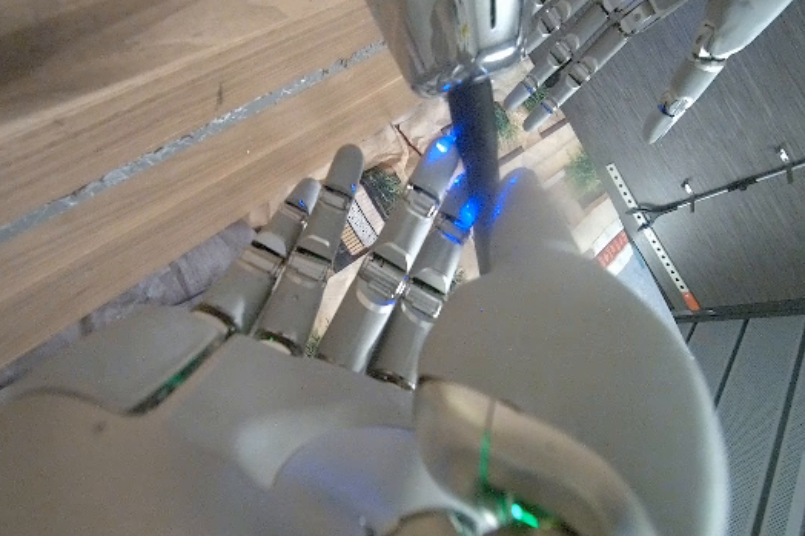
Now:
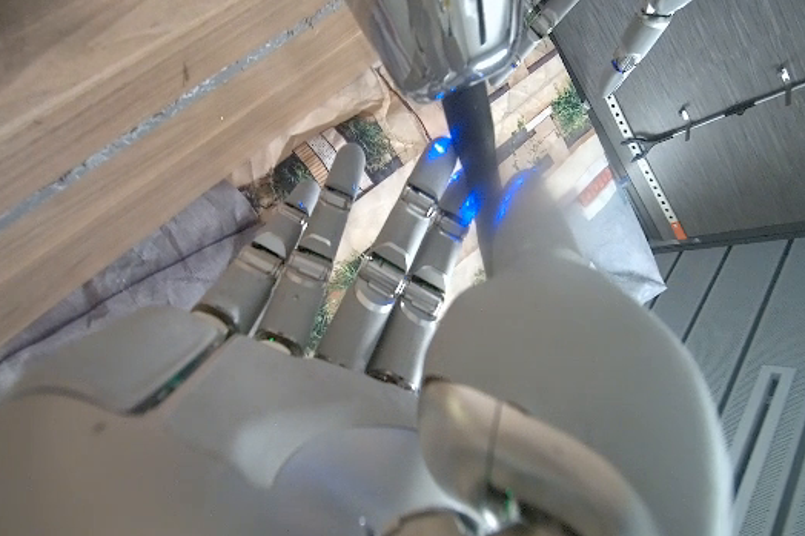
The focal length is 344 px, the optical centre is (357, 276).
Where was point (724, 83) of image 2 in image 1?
[724, 160]
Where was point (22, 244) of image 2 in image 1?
[20, 265]
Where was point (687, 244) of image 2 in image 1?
[701, 316]
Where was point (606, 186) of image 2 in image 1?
[622, 249]
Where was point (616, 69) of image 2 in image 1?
[665, 114]
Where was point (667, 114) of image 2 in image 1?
[670, 187]
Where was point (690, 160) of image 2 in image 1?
[697, 231]
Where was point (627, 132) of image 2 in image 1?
[632, 203]
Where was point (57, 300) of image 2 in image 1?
[50, 334]
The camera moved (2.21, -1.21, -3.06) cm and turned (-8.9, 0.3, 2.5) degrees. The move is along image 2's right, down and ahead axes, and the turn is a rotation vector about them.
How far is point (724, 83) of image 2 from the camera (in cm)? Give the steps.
Match in image 1: (724, 160)
Lens distortion: small, but non-square pixels can throw off triangulation
Depth ≈ 131.4 cm
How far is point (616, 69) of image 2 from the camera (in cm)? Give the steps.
Match in image 1: (665, 114)
Lens distortion: small, but non-square pixels can throw off triangulation
Depth ≈ 27.6 cm
